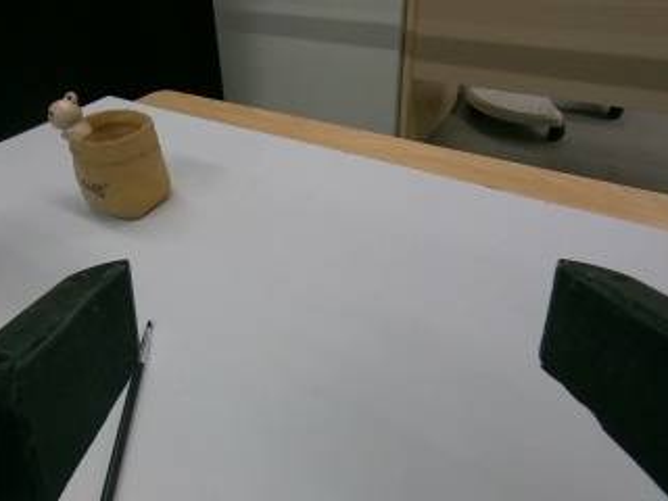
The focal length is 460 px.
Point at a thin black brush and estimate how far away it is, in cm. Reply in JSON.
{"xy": [126, 412], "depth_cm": 25.5}
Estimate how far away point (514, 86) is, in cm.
132.3
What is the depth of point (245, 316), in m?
0.312
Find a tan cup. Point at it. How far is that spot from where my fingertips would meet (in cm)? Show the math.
Where the fingertips would meet: pixel (333, 276), depth ≈ 11.2 cm
Tan cup: pixel (117, 161), depth ≈ 37.8 cm
Forward = object depth − fingertip depth = 37.8 − 11.2 = 26.6 cm
Right of the fingertips ≈ -15.9 cm
Down from the fingertips ≈ -8.0 cm
Total distance = √(forward² + right² + down²) = √(26.6² + (-15.9)² + (-8.0)²) = 32.0 cm
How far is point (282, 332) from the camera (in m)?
0.297
